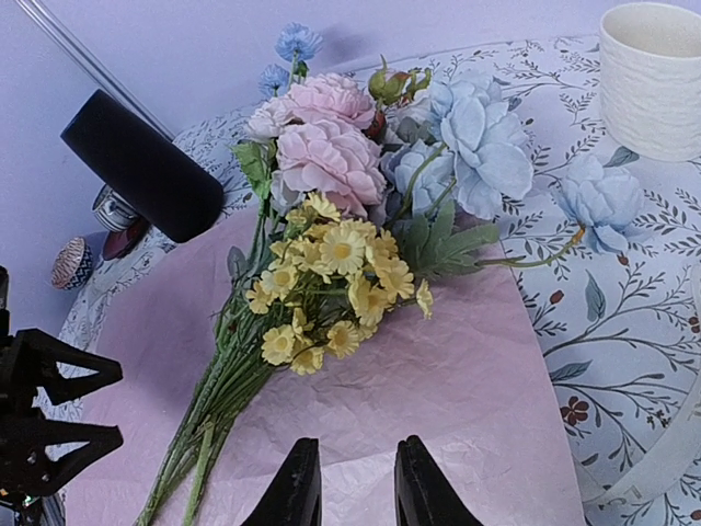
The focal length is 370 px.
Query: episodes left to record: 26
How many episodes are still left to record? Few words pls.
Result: 26 episodes left
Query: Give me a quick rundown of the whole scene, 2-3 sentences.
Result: A bunch of pink, blue and yellow flowers lies on a sheet of pink paper, on a surface covered with a leafy floral print. A white textured container sits at the upper right, and a black cylinder and a patterned bowl or cup are at the left. Dark gripper fingers show at the left and bottom edges.
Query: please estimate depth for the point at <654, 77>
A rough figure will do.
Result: 15cm
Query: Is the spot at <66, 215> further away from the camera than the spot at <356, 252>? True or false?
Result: true
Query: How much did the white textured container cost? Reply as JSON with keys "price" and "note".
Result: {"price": null, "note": "can't tell the price from a photo"}
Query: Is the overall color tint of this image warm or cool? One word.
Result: Cool
